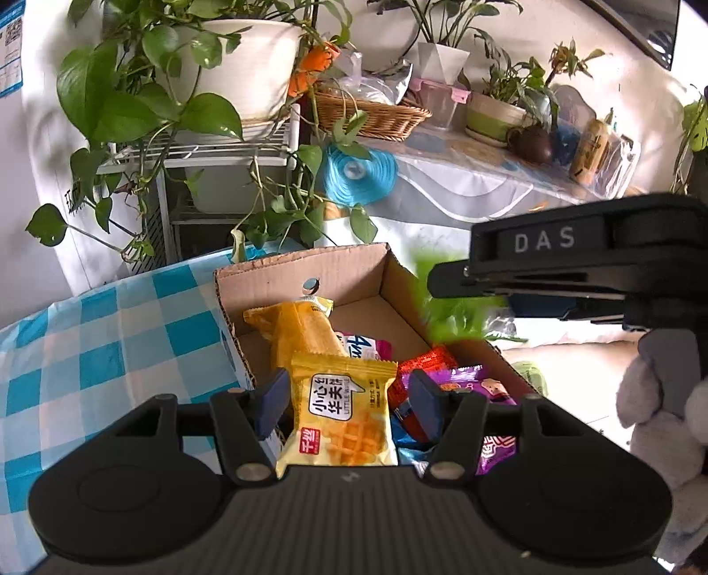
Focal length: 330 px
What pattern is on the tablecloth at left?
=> Blue and white checks
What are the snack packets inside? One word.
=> Box
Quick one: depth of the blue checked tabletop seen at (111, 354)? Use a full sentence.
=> From the look of it, the blue checked tabletop seen at (111, 354) is 28.0 centimeters from the camera.
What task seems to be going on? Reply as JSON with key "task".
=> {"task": "picking up or placing packaged snacks at a cardboard box"}
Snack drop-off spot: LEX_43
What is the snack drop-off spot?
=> The snack drop-off spot is LEX_43.
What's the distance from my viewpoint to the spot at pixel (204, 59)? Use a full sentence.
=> The distance between the lens and the spot at pixel (204, 59) is 21.2 centimeters.
